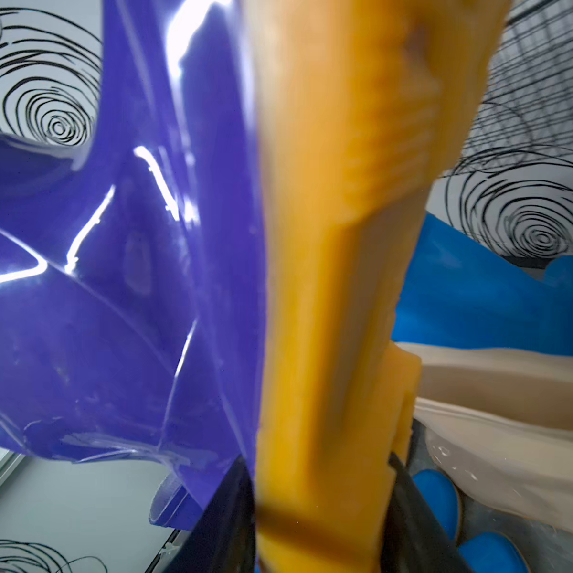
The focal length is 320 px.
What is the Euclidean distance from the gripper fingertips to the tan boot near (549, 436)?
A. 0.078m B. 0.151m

B

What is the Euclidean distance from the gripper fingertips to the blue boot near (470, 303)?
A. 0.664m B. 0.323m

B

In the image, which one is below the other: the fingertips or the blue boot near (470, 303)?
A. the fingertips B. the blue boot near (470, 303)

A

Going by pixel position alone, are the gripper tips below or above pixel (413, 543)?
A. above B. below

A

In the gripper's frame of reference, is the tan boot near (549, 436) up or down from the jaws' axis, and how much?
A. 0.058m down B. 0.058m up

A

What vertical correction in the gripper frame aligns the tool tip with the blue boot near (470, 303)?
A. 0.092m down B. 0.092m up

A

